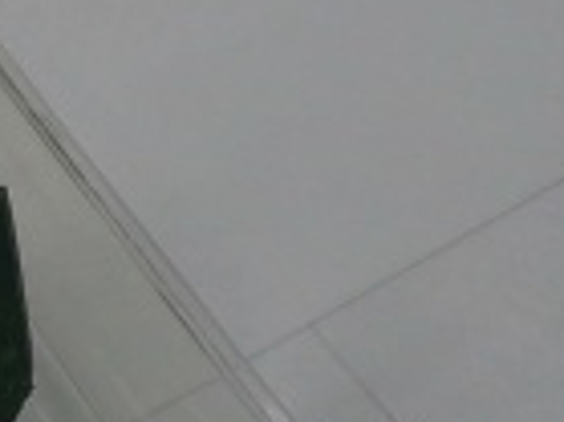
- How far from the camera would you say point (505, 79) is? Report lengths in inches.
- About 10.2 inches
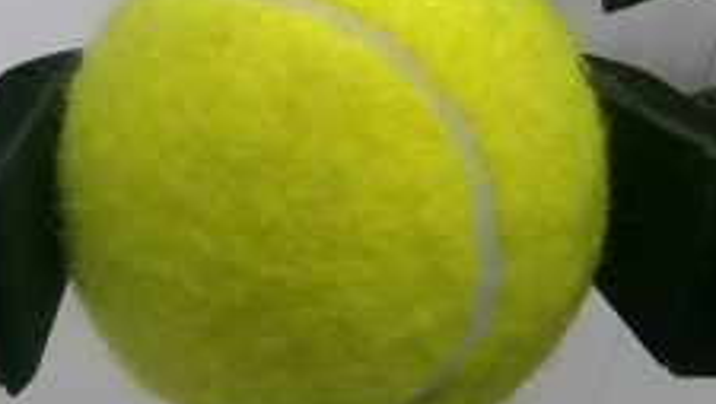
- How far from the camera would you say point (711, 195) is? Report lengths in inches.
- About 3.3 inches
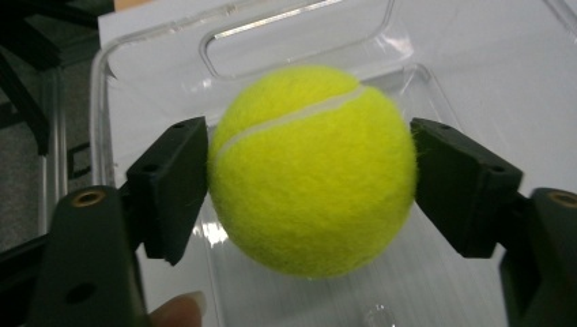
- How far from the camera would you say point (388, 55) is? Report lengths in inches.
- About 7.3 inches
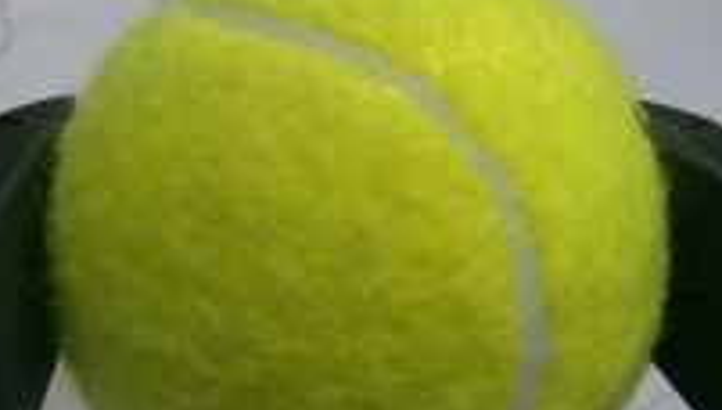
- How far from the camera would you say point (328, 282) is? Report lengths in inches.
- About 2.6 inches
